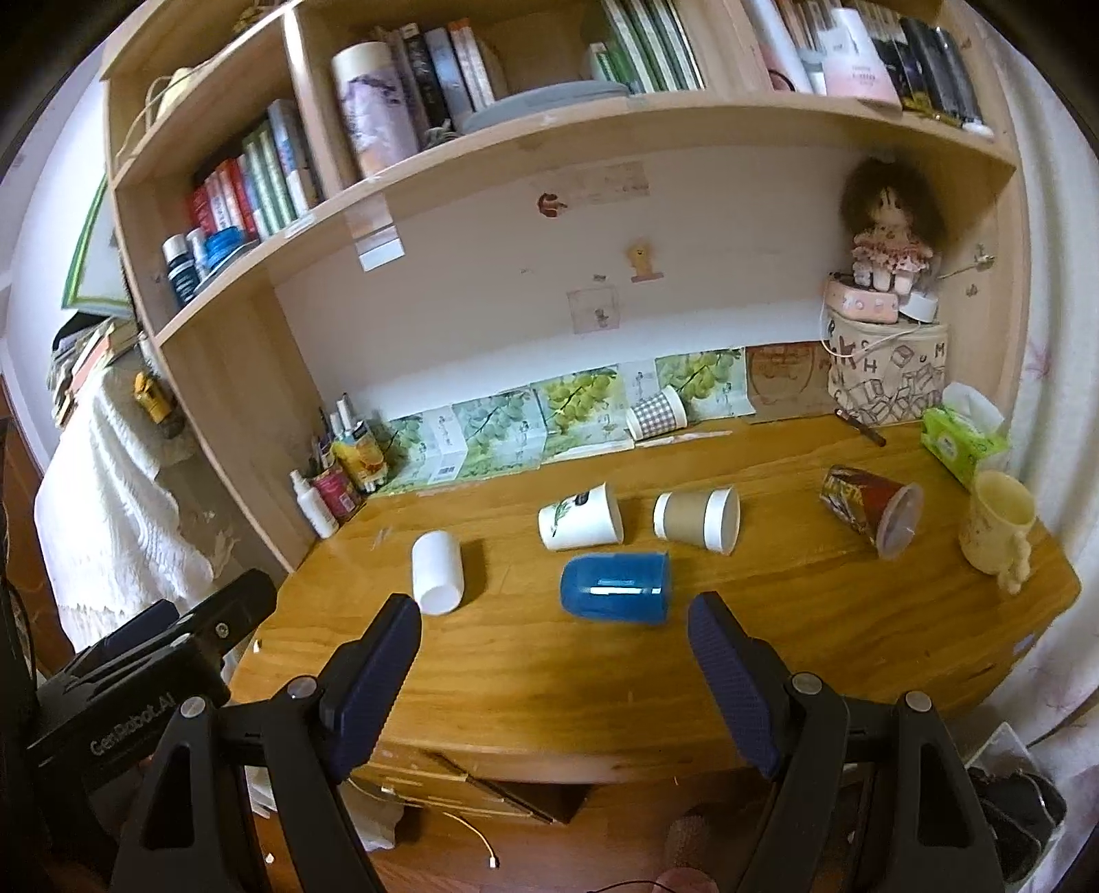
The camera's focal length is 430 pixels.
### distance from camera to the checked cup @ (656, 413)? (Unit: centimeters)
The depth is 62.7 centimeters.

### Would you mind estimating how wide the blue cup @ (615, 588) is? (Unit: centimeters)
Roughly 6.7 centimeters.

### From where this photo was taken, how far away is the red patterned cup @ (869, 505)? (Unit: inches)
Looks like 13.6 inches.

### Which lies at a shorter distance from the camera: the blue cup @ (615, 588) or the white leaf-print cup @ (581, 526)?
That would be the blue cup.

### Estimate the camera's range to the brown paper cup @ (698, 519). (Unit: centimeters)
Around 41.8 centimeters.

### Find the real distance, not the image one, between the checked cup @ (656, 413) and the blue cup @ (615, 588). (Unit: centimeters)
Looks like 33.6 centimeters.

